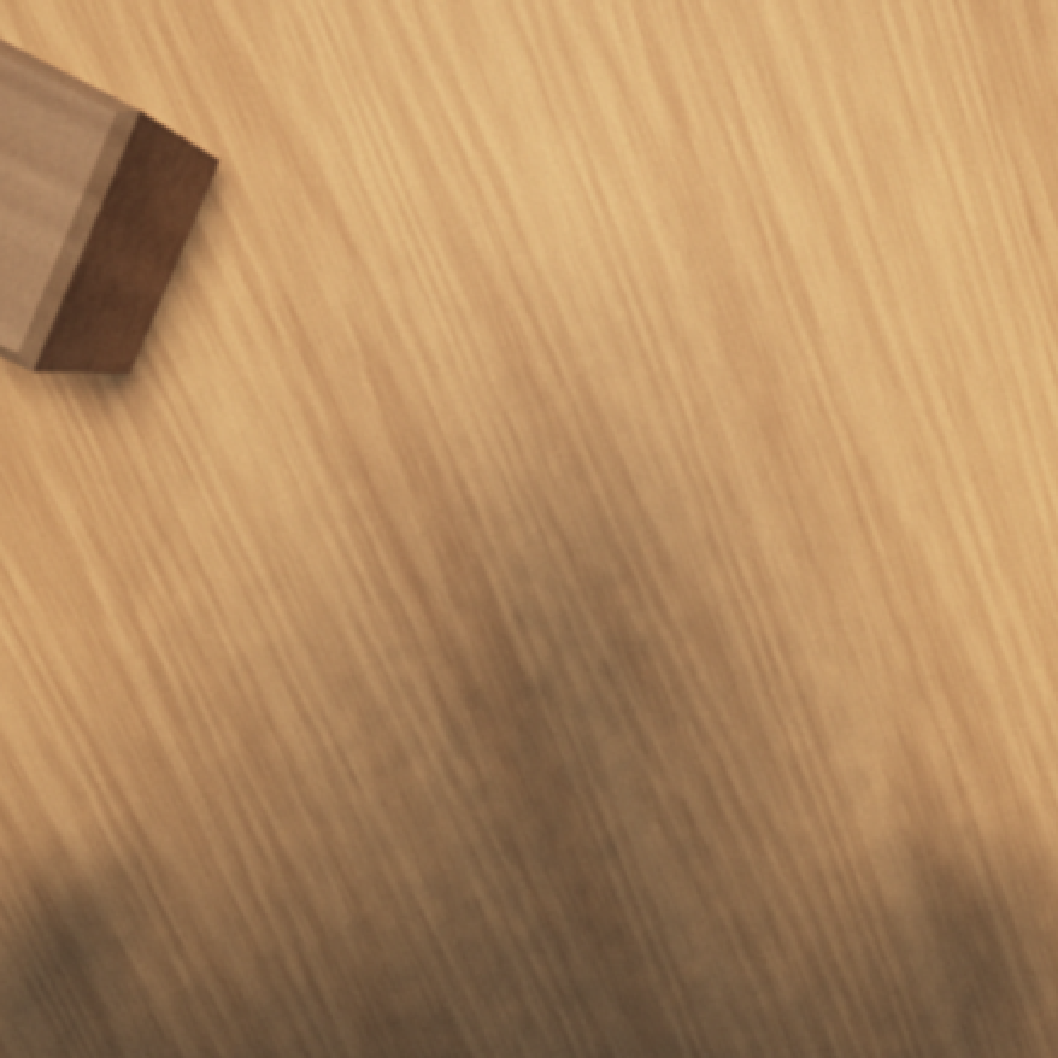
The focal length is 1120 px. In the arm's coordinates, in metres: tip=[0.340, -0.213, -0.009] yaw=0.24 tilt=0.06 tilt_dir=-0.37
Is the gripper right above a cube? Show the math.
Cube: at (22, 198)
Spot straight below the gripper: (538, 771)
Error right in the image ~ -0.049 m
Error up in the image ~ 0.072 m
Image right, in the arm's axes = (cos(yaw), sin(yaw)) = (cos(0.24), sin(0.24)) = (0.971, 0.238)
Image up, in the arm's axes = (-sin(yaw), cos(yaw)) = (-0.238, 0.971)
Move = error right * image right + error up * image up = -0.049 * (0.971, 0.238) + 0.072 * (-0.238, 0.971) = (-0.065, 0.058) m
New position = tip + move = (0.340, -0.213) + (-0.065, 0.058) = (0.275, -0.155) m
Distance to move = sqrt((-0.065)**2 + 0.058**2) = 0.087 m
Lined up (within 0.02 m)? 0.087 >= 0.02, so no
